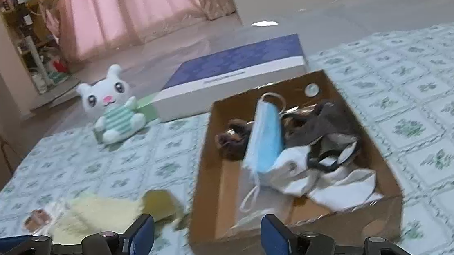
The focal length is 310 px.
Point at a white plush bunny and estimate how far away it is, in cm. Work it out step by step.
Position in the image: (106, 101)
Edges: (90, 116), (129, 96)
Apparent size = √((129 - 90)² + (116 - 96)²) = 44 px
Real size ≈ 10.6 cm
Distance from the camera = focal length × real size / apparent size = 310 × 10.6 / 44 = 74.7 cm
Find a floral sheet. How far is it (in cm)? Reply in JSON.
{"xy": [445, 98], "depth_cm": 40.2}
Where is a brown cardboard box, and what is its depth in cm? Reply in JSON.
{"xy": [225, 254], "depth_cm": 29.1}
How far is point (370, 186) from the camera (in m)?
0.323
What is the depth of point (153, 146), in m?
0.647
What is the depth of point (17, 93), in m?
1.718
